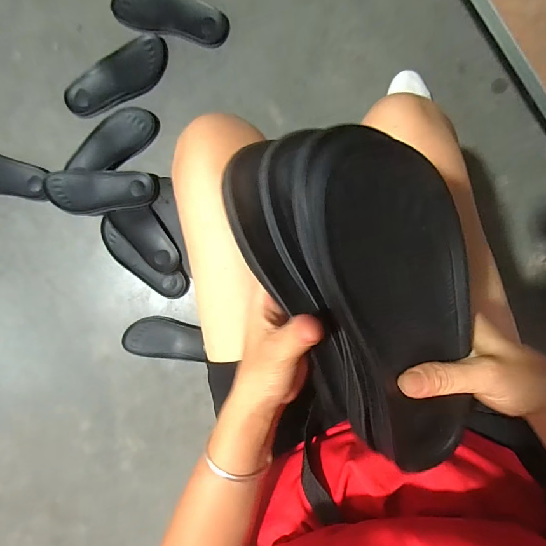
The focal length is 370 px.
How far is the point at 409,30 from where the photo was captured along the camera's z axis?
79.4 centimetres

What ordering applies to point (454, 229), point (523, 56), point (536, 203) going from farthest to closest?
1. point (536, 203)
2. point (523, 56)
3. point (454, 229)

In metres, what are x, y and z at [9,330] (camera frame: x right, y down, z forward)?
(-0.614, 0.136, 0.844)

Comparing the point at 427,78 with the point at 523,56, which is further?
the point at 427,78

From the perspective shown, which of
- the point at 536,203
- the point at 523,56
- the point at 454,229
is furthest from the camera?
the point at 536,203

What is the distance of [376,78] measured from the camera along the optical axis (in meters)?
0.784

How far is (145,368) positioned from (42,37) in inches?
28.87

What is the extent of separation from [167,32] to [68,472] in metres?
1.000

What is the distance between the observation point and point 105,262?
2.688 feet

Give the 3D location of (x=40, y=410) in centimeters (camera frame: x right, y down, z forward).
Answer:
(-54.2, 32.2, 82.8)

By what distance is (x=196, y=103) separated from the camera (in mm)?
799

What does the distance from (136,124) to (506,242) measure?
815 mm

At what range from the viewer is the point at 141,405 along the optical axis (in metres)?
0.820

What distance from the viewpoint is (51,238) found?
32.82 inches

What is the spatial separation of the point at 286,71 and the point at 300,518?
0.807 m

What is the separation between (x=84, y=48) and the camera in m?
0.805

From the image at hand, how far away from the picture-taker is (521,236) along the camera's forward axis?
0.782m

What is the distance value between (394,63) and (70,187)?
2.339 feet

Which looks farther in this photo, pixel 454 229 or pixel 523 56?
pixel 523 56

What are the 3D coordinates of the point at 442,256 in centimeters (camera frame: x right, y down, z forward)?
(10.7, -0.9, 23.6)

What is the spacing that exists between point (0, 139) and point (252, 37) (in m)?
0.576

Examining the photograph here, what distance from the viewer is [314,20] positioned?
800 mm
